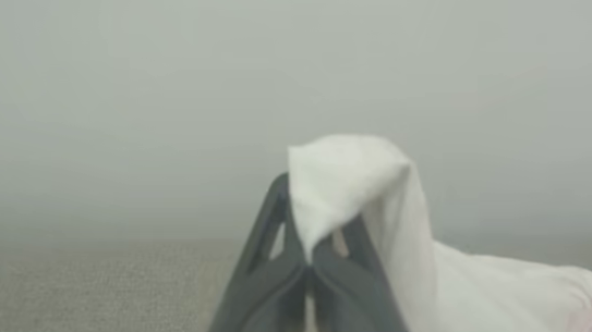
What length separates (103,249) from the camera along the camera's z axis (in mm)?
385

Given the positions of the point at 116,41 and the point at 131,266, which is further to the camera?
the point at 116,41

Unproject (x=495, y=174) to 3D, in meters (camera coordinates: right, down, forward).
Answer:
(0.217, 0.010, 0.568)

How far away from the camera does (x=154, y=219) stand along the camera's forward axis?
56.7 cm

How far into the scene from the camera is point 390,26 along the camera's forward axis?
1.572ft

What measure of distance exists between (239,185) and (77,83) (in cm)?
17.9

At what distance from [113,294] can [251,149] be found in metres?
0.225

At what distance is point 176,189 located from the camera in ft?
1.809

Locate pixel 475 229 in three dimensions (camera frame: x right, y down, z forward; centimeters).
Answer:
(20.7, 7.3, 60.2)

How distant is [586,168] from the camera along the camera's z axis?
57.2 centimetres

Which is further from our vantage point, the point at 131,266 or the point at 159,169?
the point at 159,169

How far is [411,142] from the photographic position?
21.25 inches

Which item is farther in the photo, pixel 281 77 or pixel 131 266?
pixel 281 77

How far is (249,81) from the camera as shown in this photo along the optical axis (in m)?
0.498

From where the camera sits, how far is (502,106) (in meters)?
0.527

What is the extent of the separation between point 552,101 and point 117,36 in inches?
16.76

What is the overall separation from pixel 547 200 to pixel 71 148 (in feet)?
1.672
